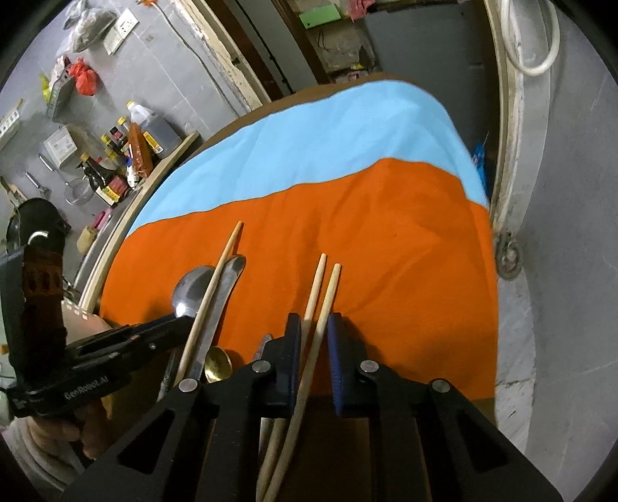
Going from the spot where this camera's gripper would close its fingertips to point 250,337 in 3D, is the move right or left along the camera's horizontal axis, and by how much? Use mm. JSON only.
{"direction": "left", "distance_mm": 38}

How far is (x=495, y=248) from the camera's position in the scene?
2.362 ft

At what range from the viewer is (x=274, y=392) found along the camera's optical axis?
69 mm

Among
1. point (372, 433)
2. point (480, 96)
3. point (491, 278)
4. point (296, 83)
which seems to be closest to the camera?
point (372, 433)

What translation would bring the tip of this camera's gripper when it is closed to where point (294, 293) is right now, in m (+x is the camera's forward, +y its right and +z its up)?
(0.013, -0.011, 0.016)

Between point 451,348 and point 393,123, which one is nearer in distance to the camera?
point 451,348

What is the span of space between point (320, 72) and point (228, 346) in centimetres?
185.4

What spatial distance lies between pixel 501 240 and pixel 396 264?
923 millimetres

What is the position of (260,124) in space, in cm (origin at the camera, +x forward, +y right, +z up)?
(27.5, -6.7, 18.1)

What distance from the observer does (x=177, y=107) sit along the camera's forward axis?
0.542 metres

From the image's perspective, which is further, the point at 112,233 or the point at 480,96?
the point at 480,96

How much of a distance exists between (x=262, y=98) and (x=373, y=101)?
1.646 feet

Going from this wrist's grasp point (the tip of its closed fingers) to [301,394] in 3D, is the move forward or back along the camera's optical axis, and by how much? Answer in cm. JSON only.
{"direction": "back", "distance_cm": 2.5}

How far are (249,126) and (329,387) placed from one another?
32.7cm

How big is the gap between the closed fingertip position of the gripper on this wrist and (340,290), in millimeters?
25

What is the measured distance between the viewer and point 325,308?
12.7 cm

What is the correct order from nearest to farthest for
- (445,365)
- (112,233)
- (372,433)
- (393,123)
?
(372,433) → (445,365) → (393,123) → (112,233)

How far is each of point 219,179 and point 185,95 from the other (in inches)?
21.16

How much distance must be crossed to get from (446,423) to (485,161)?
1.006 metres

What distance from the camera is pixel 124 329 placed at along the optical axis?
5.60 inches

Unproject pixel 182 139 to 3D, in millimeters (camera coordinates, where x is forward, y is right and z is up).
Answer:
(655, -444, 417)

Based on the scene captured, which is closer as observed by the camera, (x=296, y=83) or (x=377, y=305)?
(x=377, y=305)

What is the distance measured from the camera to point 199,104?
54.1cm

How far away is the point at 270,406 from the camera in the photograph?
64 mm

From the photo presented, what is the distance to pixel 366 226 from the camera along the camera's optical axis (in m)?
0.143

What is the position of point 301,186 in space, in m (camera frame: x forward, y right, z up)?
(0.187, -0.007, 0.060)

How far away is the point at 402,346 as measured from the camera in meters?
0.102
